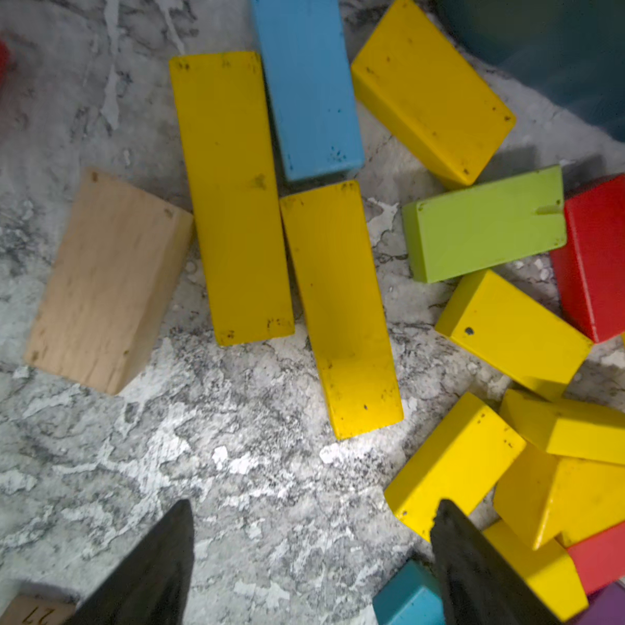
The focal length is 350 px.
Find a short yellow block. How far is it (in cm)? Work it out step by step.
Position in the image: (492, 320)
Endpoints: (453, 293), (574, 373)
Size in pixels = √((574 - 453)² + (373 - 293)²) = 145 px
Actual size ≈ 6.2 cm
Depth = focal length · actual size / size in pixels = 350 · 6.2 / 145 = 15.0 cm
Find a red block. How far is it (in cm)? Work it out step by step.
Position in the image: (600, 263)
Endpoints: (583, 186), (611, 337)
Size in pixels = √((611 - 583)² + (337 - 186)²) = 154 px
Actual size ≈ 6.0 cm
Depth = focal length · actual size / size in pixels = 350 · 6.0 / 154 = 13.6 cm
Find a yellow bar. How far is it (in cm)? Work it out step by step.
Position in the image: (219, 87)
Endpoints: (193, 202), (276, 190)
Size in pixels = √((276 - 193)² + (202 - 190)²) = 84 px
Actual size ≈ 2.8 cm
Depth = focal length · actual size / size in pixels = 350 · 2.8 / 84 = 11.7 cm
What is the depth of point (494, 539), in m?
0.165
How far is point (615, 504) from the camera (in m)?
0.160
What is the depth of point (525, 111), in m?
0.139
